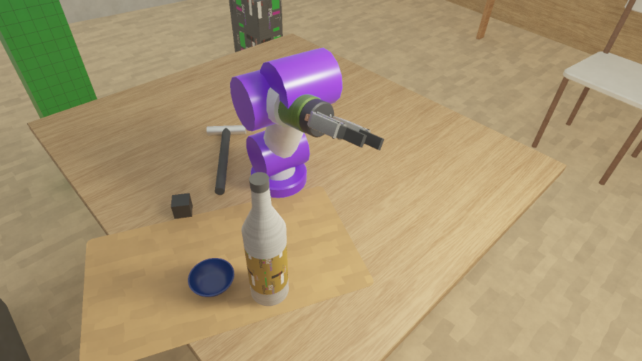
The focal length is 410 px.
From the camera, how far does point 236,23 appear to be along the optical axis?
7.821ft

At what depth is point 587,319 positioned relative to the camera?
4.997ft

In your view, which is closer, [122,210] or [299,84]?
[299,84]

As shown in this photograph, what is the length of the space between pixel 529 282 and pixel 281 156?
1242 millimetres

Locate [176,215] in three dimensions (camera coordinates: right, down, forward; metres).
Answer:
(-0.336, 0.083, 0.954)

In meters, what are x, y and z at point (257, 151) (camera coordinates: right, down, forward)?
(-0.148, -0.068, 0.954)

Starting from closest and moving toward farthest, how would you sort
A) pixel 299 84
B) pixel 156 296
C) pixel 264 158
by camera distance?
pixel 299 84, pixel 156 296, pixel 264 158

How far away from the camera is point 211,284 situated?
2.715ft

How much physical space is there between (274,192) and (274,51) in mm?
840

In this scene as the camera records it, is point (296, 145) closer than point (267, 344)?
No

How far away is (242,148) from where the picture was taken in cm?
116.5

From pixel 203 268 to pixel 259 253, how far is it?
0.707 ft

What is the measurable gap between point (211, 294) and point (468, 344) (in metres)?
1.03

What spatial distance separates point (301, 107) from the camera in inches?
28.06

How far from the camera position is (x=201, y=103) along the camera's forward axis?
1335 millimetres

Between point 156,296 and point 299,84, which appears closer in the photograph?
point 299,84

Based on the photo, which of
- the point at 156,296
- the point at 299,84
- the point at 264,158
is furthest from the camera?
the point at 264,158

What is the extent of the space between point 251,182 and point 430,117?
0.85 m

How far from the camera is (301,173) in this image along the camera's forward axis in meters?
1.04

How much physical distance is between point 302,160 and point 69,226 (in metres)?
1.33

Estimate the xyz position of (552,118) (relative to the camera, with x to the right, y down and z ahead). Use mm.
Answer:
(1430, -384, 2534)

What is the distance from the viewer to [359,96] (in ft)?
4.58

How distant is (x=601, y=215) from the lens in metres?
1.93
